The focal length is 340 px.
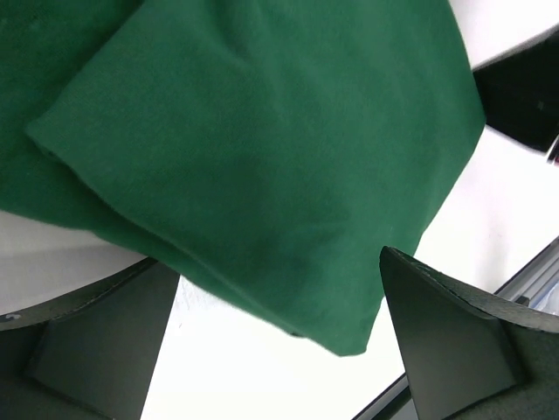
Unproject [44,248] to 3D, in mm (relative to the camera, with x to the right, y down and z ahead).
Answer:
(-82, 10, 120)

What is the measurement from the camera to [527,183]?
40.8 cm

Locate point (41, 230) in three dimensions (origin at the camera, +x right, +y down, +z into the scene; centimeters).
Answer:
(-8.2, 0.4, 11.9)

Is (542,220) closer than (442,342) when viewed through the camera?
No

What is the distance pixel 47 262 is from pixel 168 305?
4.6 centimetres

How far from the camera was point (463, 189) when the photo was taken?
30.5 cm

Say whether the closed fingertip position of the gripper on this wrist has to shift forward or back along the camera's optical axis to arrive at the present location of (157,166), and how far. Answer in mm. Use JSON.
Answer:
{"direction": "back", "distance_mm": 52}

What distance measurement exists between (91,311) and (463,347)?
3.57 inches

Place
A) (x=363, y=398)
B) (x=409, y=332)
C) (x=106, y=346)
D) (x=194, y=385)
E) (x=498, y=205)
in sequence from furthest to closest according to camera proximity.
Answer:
(x=498, y=205), (x=363, y=398), (x=194, y=385), (x=409, y=332), (x=106, y=346)

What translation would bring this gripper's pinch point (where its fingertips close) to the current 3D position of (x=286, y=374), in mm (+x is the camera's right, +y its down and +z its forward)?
(8, 80, 66)

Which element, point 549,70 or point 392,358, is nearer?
point 549,70

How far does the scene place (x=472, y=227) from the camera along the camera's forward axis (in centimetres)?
33.6

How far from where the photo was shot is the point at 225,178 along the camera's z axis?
0.110 metres

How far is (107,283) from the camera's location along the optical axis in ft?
0.333

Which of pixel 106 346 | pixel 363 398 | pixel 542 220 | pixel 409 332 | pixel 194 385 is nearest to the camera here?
pixel 106 346

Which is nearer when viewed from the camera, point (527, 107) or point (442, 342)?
point (442, 342)

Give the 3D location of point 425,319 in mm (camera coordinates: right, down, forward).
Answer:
(45, 30, 102)

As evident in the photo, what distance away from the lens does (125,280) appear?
105mm

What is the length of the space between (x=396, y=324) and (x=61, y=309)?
0.358 feet

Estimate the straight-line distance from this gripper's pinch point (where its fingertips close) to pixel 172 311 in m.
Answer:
0.053

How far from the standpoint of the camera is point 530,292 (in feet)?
1.680

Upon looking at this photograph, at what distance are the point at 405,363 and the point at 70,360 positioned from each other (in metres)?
0.103

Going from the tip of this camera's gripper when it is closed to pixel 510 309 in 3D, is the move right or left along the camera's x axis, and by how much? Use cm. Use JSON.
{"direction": "right", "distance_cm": 5.8}

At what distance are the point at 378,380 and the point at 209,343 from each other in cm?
18.6

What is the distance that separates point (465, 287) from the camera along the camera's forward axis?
3.82 inches

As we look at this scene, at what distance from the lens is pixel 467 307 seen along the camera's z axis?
8.2 centimetres

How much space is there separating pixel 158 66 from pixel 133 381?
9.5 centimetres
